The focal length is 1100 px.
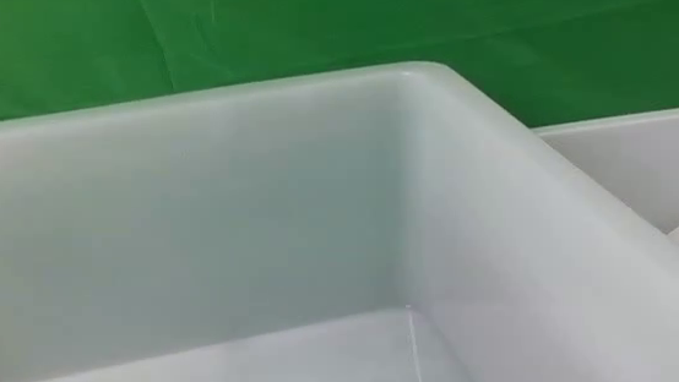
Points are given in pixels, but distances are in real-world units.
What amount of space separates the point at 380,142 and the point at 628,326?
0.823 ft

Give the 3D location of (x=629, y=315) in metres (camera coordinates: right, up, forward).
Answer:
(0.107, -0.046, 0.407)

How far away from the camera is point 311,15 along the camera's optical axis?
2.110ft

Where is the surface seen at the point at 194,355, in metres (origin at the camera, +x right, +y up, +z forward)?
(-0.083, -0.095, 0.642)

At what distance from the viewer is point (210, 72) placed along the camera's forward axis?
0.647 metres

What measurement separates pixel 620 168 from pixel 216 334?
26.3cm

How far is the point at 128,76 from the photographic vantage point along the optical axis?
64.0 centimetres

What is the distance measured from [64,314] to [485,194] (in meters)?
0.250

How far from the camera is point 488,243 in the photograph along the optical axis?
54.1 cm

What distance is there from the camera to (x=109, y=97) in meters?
0.643

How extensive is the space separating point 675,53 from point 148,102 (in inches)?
12.92

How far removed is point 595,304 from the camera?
43.3 centimetres

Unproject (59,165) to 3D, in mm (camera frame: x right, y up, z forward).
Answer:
(-149, 14, 596)

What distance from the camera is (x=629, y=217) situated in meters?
0.436

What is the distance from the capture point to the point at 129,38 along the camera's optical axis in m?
0.632

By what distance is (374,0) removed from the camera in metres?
0.646

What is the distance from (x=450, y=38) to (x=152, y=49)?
0.176 m

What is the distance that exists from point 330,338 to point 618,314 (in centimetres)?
25.7
